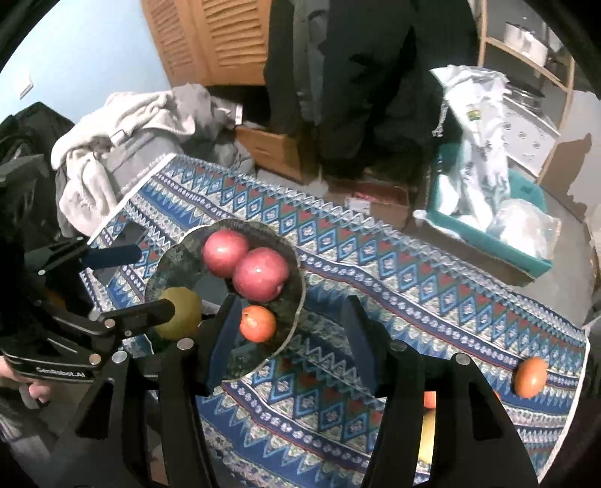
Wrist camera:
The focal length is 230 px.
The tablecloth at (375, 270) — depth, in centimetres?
Depth: 29.6 cm.
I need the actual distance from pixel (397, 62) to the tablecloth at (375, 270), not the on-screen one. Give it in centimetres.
Close to 40.8 cm.
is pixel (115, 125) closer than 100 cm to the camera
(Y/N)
Y.
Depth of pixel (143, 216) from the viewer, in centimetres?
I'd say 44.8 cm.
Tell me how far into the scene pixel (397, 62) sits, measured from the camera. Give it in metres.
Estimated at 0.319 m.
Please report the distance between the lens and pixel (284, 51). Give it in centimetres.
The depth is 41.7 cm.
